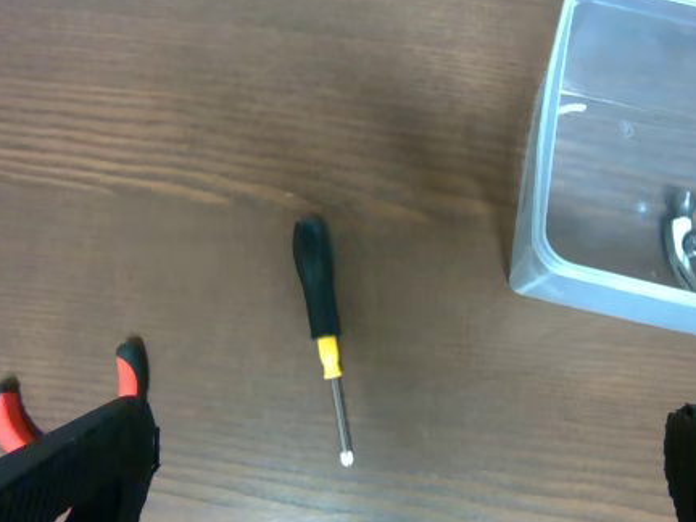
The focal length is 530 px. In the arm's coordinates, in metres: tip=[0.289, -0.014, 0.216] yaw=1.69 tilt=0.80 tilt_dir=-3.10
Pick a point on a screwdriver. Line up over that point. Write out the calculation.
Screwdriver: pixel (319, 334)
Where the gripper would land: (376, 432)
Offset right in the picture: about -0.037 m
Offset up in the picture: about 0.055 m
Picture right, in the arm's axes = (cos(yaw), sin(yaw)) = (cos(1.69), sin(1.69)) = (-0.119, 0.993)
Picture up, in the arm's axes = (-sin(yaw), cos(yaw)) = (-0.993, -0.119)
Move = offset right * picture right + offset up * picture up = -0.037 * (-0.119, 0.993) + 0.055 * (-0.993, -0.119) = (-0.050, -0.043) m
Goal = tip + move = (0.289, -0.014) + (-0.050, -0.043) = (0.239, -0.057) m
Length of the move = sqrt((-0.050)^2 + (-0.043)^2) = 0.066 m
Already lined up (within 0.02 m)? 0.066 >= 0.02, so no
